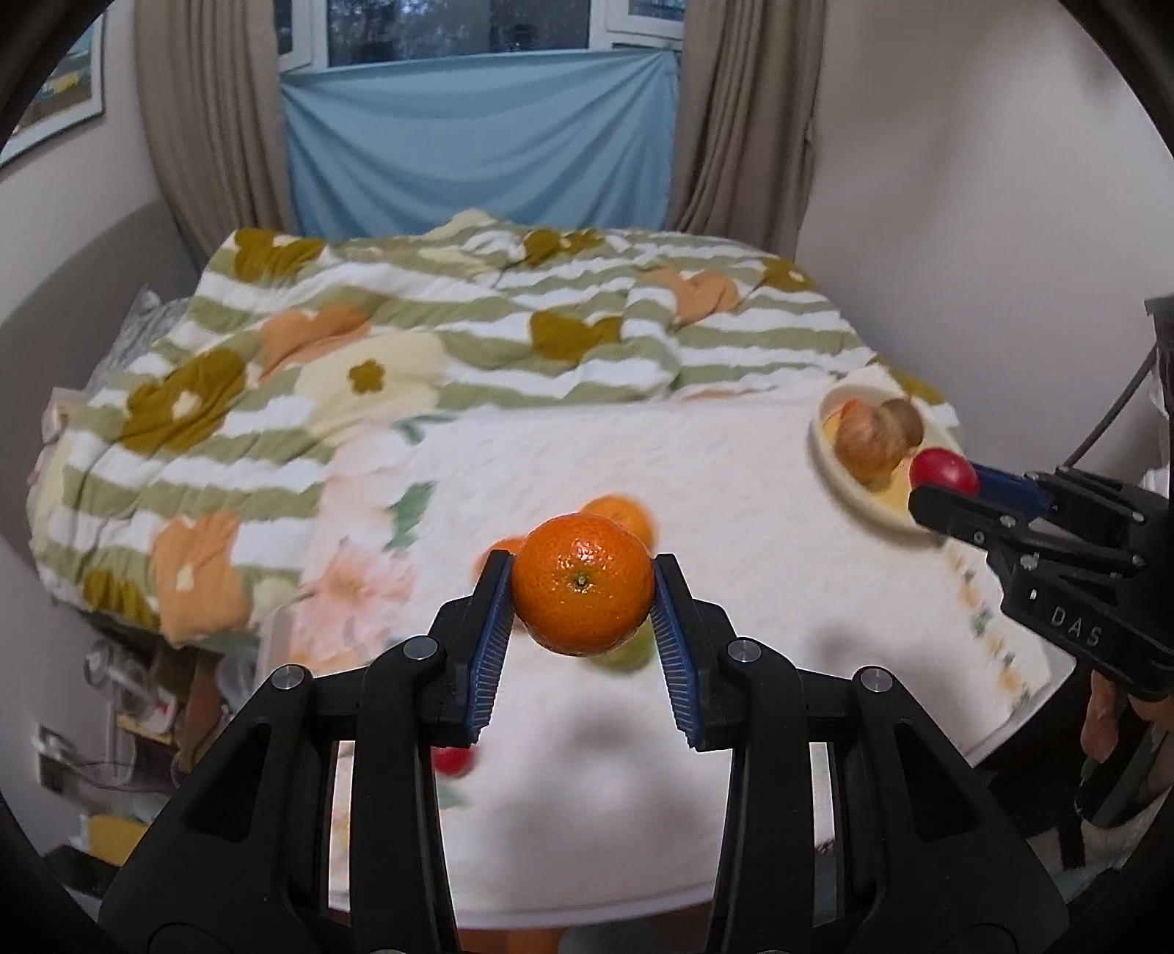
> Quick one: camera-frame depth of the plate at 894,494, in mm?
368 mm.
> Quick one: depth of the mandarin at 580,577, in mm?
100 mm.
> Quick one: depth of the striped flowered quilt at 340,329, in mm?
788 mm.
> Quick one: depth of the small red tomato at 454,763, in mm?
204 mm.
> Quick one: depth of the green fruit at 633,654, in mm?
252 mm.
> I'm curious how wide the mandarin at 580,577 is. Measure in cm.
3.4 cm.
